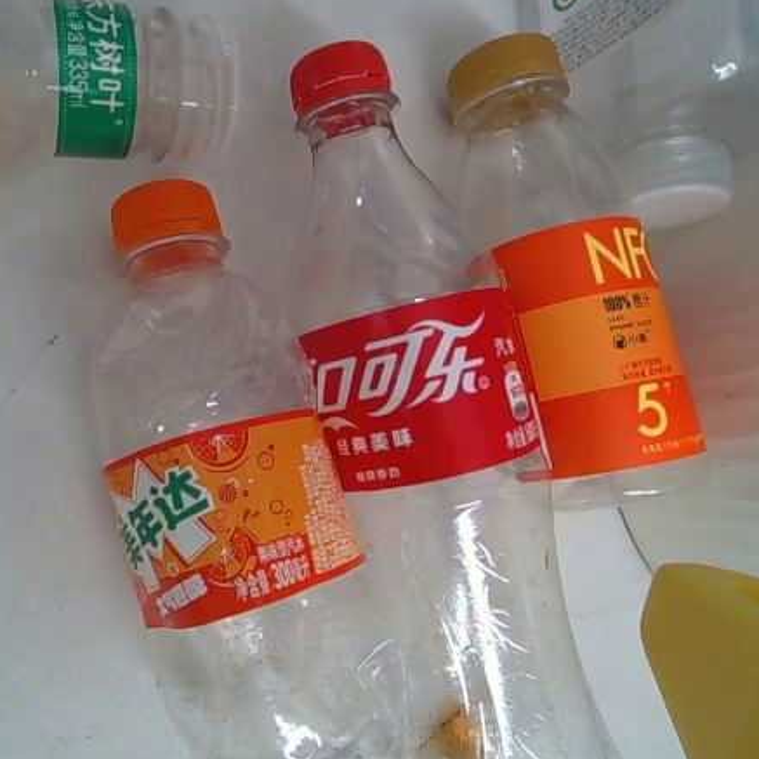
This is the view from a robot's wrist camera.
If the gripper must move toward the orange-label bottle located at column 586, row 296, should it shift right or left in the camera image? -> right
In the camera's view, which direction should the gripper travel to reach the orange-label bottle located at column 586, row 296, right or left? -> right
